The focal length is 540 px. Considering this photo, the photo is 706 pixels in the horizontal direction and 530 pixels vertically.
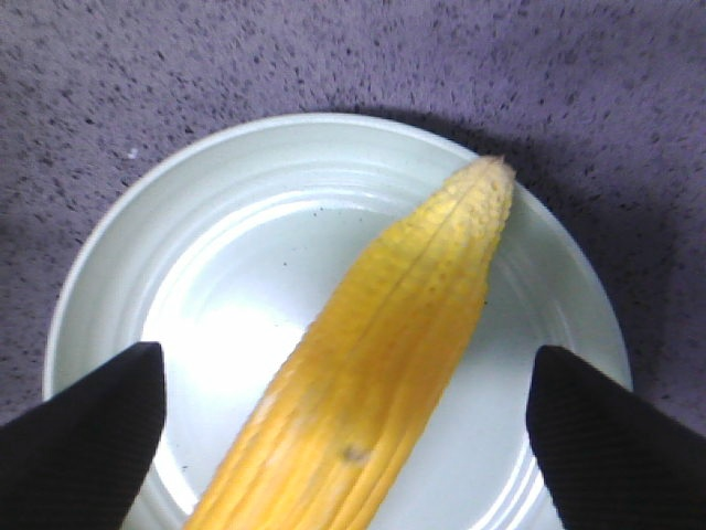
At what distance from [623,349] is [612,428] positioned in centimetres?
9.3

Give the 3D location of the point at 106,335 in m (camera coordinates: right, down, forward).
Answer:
(-0.092, 0.032, 0.206)

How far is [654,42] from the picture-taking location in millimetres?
193

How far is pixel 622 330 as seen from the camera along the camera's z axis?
19.9 cm

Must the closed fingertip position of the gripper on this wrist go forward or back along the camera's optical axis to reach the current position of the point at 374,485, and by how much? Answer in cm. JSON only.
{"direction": "forward", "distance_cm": 2.1}

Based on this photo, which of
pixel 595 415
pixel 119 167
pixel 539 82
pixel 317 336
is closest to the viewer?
pixel 595 415

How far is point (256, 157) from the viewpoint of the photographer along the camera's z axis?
0.624 ft

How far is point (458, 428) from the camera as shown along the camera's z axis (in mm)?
201

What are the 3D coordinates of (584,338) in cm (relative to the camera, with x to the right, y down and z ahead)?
(7.4, 2.9, 17.7)

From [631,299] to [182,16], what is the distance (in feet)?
0.649

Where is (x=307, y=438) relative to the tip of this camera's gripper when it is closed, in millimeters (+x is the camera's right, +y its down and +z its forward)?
(-12, 18, 18)

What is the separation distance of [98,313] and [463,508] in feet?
0.496

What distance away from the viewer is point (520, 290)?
0.614ft

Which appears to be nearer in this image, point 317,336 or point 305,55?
point 317,336

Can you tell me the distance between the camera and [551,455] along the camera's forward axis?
111 millimetres

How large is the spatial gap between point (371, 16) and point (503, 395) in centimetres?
14.6

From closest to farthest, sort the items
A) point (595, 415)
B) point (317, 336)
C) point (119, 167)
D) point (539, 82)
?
point (595, 415) < point (317, 336) < point (539, 82) < point (119, 167)

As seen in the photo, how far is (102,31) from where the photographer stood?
0.217 meters

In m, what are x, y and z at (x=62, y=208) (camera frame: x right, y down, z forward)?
(-0.118, -0.017, 0.224)

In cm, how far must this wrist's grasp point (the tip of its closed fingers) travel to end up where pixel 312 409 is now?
2.5

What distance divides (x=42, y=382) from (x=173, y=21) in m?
0.156

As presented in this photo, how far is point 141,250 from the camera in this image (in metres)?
0.201

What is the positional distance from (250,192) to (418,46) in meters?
0.081

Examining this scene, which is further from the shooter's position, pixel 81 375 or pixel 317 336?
pixel 81 375

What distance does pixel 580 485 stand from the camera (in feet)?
0.327

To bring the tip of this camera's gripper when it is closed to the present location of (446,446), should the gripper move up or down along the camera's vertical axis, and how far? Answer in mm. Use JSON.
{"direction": "down", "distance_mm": 42}

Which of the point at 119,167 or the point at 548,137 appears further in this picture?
the point at 119,167
